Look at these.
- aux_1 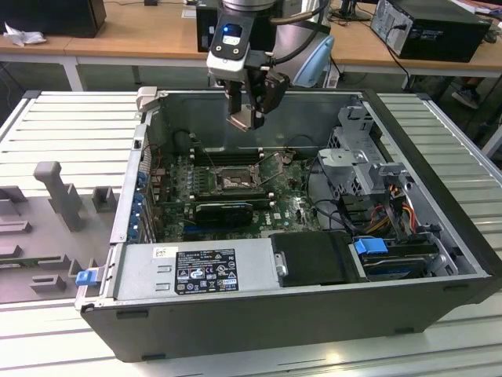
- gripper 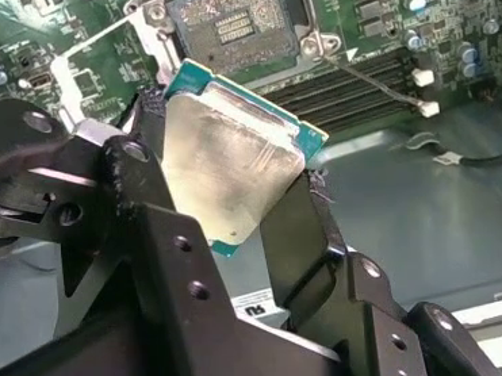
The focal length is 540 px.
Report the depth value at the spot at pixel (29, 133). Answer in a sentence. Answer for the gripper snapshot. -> The spot at pixel (29, 133) appears at a camera distance of 9.6 centimetres.
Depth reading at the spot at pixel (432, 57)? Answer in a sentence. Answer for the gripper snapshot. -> The photo places the spot at pixel (432, 57) at a depth of 30.2 centimetres.
